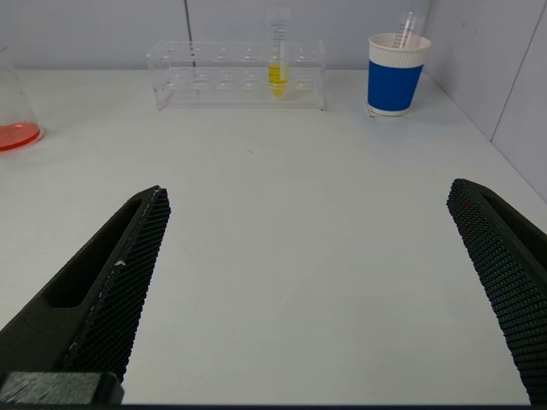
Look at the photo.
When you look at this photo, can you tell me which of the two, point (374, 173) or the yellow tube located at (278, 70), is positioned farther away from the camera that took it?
Measured from the camera, the farther of point (374, 173) and the yellow tube located at (278, 70) is the yellow tube located at (278, 70).

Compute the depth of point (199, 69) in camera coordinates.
Measured from the camera, point (199, 69) is 65.4 cm away.

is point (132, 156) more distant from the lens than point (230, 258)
yes

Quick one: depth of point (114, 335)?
The distance between the camera and point (114, 335) comes out to 8.3 cm.

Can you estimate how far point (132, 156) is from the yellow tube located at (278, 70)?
Measured in 3D, the distance from the yellow tube located at (278, 70) to point (132, 156) is 22.2 cm.

